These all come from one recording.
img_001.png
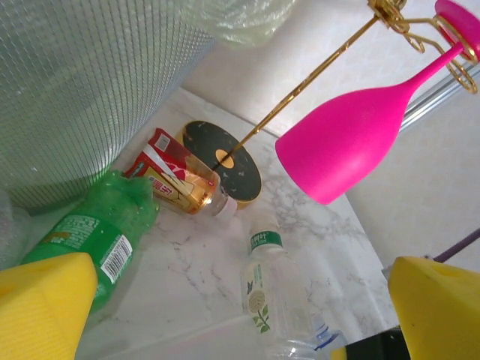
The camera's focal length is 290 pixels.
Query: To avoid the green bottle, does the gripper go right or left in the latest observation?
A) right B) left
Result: A
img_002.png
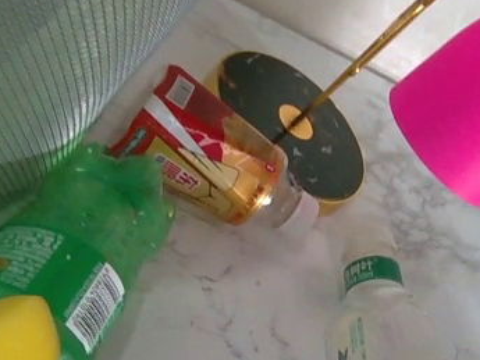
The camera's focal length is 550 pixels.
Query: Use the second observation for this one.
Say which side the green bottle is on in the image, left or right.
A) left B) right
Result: A
